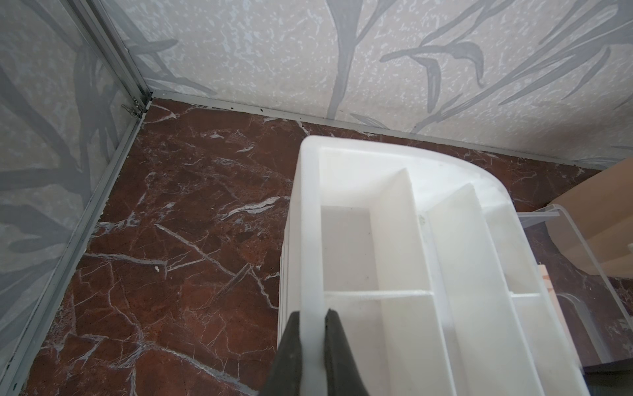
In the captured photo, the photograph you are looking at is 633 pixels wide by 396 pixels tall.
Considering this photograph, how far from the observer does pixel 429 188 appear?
157mm

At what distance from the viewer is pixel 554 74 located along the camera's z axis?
0.402m

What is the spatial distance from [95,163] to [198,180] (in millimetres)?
183

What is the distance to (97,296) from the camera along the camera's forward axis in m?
0.286

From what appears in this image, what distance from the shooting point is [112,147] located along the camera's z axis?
0.413 meters

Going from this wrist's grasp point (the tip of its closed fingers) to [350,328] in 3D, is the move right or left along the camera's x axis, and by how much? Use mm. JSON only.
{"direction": "right", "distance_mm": 23}

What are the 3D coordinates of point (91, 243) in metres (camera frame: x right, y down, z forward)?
(-0.313, 0.060, 0.309)

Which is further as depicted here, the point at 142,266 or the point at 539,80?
the point at 539,80

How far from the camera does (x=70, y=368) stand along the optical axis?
10.04 inches

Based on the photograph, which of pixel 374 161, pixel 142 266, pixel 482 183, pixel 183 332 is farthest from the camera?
pixel 142 266

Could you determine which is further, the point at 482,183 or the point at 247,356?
the point at 247,356

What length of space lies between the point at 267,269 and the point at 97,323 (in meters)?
0.213

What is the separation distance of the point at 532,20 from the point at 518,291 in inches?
15.92

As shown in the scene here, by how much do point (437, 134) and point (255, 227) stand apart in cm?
46.8

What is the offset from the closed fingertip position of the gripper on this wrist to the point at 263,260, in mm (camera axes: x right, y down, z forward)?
(-79, 41, 244)

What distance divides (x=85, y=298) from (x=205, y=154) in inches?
9.55

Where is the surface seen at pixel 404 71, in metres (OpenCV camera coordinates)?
(0.164, -0.216, 0.408)

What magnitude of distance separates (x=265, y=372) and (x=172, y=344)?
122 millimetres

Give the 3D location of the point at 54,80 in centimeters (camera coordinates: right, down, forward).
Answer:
(-35.8, -15.0, 30.4)

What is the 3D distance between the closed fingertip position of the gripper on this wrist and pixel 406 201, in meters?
0.088

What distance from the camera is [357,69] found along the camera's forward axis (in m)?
0.407

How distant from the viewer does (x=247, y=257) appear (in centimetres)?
33.7

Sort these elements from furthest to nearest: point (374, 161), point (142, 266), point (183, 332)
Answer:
point (142, 266)
point (183, 332)
point (374, 161)

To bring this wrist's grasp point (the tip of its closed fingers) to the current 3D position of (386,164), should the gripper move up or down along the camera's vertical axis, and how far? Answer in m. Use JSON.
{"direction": "up", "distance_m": 0.068}

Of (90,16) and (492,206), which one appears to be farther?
(90,16)

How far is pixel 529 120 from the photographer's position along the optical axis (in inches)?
19.50

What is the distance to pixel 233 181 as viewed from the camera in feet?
1.257
